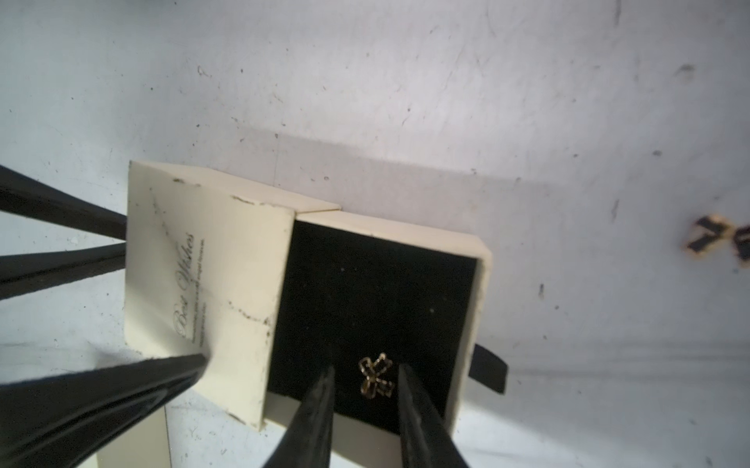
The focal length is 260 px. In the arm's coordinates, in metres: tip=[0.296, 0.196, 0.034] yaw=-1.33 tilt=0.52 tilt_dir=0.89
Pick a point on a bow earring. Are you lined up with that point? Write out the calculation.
Bow earring: at (375, 374)
Going straight down, the gripper lands at: (368, 377)
Offset right in the image ≈ 0.002 m
Offset up in the image ≈ 0.001 m
Image right, in the arm's axes = (cos(yaw), sin(yaw)) = (cos(-1.33), sin(-1.33)) = (0.238, -0.971)
Image up, in the arm's axes = (-sin(yaw), cos(yaw)) = (0.971, 0.238)
Move = offset right × image right + offset up × image up = 0.002 × (0.238, -0.971) + 0.001 × (0.971, 0.238) = (0.001, -0.002) m
Target = tip + move = (0.296, 0.196) + (0.001, -0.002) = (0.297, 0.194) m
Length of the move = √(0.001² + (-0.002)²) = 0.002 m
Lined up (within 0.02 m)? 0.002 < 0.02, so yes
